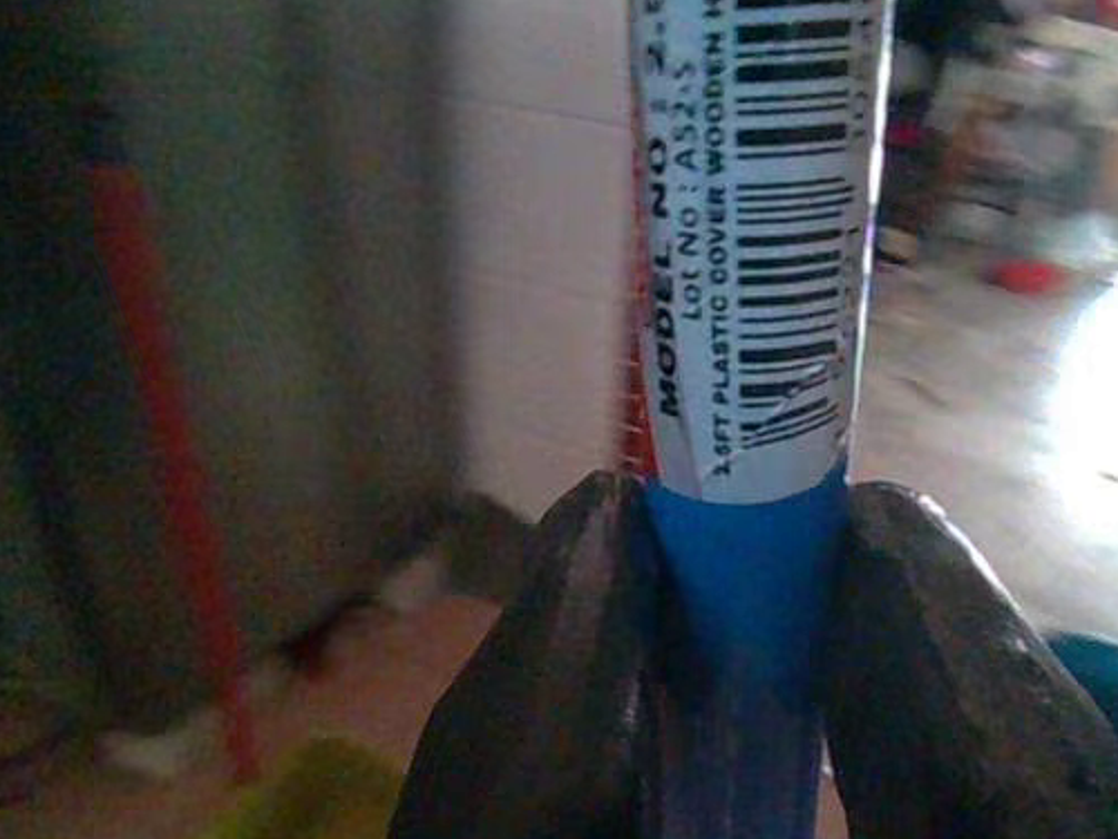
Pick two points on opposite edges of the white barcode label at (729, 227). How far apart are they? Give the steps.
Actual size ≈ 1.7 cm
Endpoints: (647, 227), (866, 227)
Size in pixels = 866 - 647 = 219 px
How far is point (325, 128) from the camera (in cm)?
100.7
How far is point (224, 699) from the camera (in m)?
0.881
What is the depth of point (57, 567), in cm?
90.5
